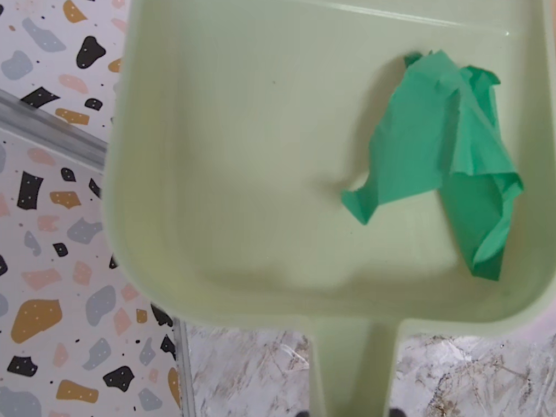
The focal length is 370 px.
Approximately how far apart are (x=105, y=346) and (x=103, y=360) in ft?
0.063

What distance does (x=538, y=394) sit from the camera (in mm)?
319

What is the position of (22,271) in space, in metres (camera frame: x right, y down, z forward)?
(-0.302, 0.073, 0.513)

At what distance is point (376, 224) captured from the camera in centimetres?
11.6

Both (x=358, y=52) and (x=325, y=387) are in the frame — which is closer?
(x=325, y=387)

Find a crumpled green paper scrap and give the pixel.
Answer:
(441, 152)

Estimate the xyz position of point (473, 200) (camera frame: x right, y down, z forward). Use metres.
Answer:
(0.064, -0.002, 0.111)

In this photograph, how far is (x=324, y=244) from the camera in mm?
116

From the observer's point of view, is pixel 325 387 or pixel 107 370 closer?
pixel 325 387

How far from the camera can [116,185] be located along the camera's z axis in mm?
96

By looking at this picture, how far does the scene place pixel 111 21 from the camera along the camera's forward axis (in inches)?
19.45

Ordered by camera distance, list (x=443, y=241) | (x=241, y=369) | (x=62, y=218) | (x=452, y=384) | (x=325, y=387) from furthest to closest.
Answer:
(x=62, y=218) > (x=241, y=369) > (x=452, y=384) > (x=443, y=241) > (x=325, y=387)

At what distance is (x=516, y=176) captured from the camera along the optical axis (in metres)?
0.107

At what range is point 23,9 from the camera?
0.468 metres

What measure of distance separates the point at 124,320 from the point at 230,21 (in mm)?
550

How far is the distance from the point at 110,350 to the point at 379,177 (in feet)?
1.795

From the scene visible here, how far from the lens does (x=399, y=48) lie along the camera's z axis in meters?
0.126

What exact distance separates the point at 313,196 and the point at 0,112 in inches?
22.26

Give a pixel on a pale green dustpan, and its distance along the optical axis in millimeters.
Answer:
[282,135], 123 millimeters
